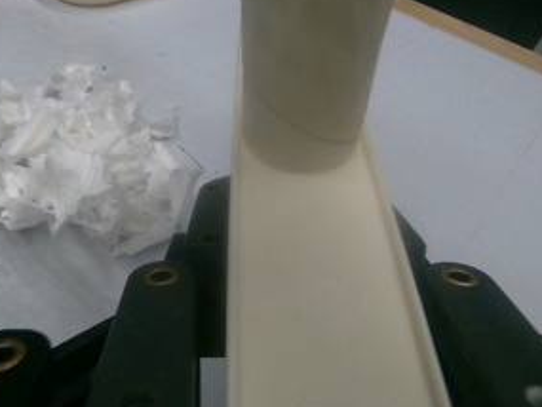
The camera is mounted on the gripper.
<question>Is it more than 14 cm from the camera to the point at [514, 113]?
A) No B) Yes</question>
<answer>B) Yes</answer>
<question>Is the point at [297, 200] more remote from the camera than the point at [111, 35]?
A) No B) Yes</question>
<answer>A) No</answer>
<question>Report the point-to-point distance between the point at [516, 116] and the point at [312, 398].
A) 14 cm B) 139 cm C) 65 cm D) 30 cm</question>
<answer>D) 30 cm</answer>
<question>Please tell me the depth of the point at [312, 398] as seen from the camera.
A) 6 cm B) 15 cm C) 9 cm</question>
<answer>A) 6 cm</answer>
